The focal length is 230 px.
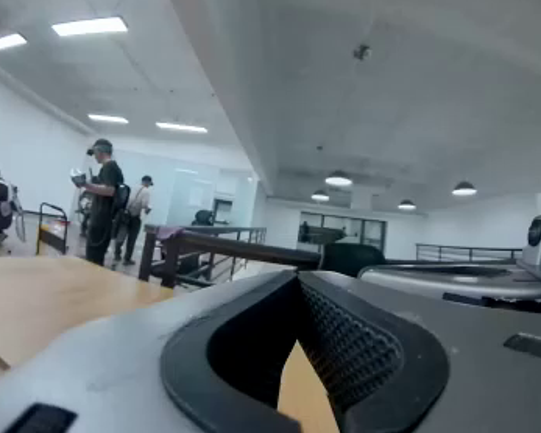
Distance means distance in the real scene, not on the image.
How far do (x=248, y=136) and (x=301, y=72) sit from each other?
1.500m

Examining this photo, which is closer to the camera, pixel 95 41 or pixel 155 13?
pixel 155 13

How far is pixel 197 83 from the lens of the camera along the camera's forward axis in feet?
13.739

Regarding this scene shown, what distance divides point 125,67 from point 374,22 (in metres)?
4.685

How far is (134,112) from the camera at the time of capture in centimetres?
585.0

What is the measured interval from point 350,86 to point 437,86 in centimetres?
149.4

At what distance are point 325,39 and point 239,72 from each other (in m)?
1.599

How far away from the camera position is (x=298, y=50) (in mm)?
2807

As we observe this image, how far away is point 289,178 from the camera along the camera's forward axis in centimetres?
718.2

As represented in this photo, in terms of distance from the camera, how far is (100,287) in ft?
2.975

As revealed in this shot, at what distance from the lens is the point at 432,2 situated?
60.07 inches

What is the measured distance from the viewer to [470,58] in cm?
210.9

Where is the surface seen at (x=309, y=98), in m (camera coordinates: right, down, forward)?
(0.721, -2.183, 3.962)

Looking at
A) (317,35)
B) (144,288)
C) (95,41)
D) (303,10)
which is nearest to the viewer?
(144,288)

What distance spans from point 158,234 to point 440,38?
12.070 ft

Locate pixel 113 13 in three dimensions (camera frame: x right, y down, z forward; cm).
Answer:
(-246.2, -282.2, 231.0)

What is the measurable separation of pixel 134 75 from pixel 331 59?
408.7cm

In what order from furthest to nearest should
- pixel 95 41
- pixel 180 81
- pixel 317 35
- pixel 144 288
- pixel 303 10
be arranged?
pixel 180 81, pixel 95 41, pixel 317 35, pixel 303 10, pixel 144 288

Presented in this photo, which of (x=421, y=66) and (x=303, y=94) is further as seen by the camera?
(x=303, y=94)

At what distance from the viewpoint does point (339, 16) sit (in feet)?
6.813

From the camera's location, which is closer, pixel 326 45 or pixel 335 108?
pixel 326 45

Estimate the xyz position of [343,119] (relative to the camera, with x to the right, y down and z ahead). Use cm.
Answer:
(151.5, -197.4, 438.9)

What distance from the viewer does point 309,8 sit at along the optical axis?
2.044 metres
